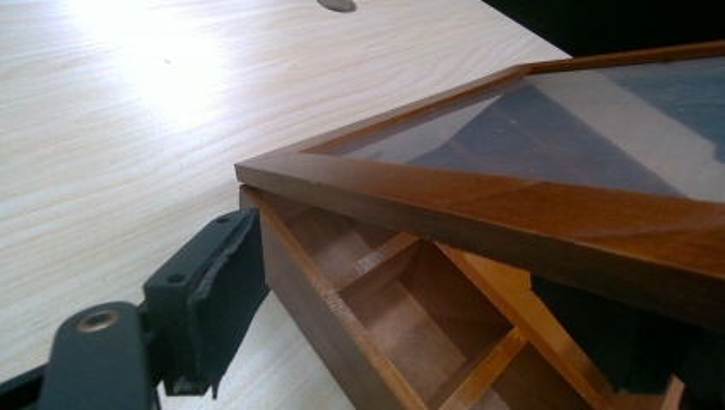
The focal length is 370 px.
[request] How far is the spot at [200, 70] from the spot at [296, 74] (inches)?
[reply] 3.1 in
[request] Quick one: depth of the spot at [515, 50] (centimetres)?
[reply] 47.9 cm
